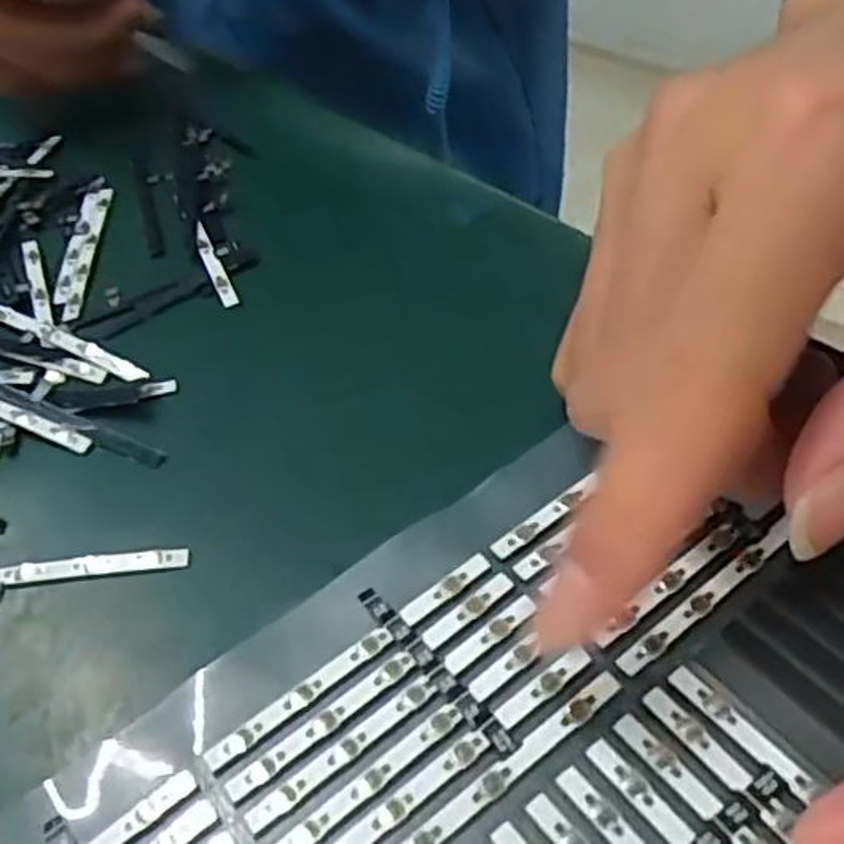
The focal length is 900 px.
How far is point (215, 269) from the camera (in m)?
0.24
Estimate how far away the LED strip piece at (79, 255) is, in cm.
25.8
